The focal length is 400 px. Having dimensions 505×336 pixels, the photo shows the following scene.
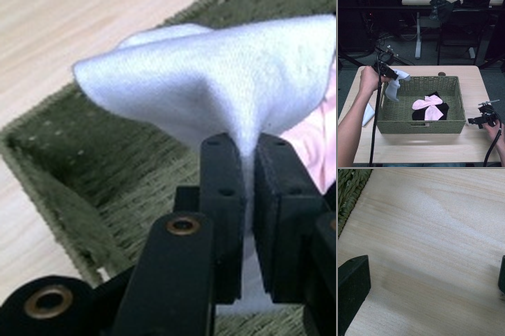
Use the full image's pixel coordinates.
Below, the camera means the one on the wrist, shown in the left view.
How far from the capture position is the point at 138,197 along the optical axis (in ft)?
1.092

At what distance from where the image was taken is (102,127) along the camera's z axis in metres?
0.298

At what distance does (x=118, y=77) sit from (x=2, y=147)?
129mm

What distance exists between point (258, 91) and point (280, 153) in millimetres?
25

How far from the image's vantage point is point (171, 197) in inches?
12.99

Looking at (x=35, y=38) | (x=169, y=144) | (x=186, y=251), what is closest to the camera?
(x=186, y=251)

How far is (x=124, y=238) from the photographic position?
328mm

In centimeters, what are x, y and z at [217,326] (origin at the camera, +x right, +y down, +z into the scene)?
(4.0, 12.5, 31.0)

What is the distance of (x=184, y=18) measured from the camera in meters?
0.236

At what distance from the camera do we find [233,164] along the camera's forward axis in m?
0.098

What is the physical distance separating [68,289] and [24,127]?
0.189m

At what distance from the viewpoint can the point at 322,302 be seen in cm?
7.5

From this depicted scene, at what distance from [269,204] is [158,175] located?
25.0 cm

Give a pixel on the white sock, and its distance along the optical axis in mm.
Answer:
(222, 86), 117 mm

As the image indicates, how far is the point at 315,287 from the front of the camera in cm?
7.7

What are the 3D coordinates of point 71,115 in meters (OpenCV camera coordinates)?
(-0.060, -0.033, 0.258)

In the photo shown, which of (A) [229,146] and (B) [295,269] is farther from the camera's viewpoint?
(A) [229,146]

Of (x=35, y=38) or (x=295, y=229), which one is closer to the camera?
(x=295, y=229)
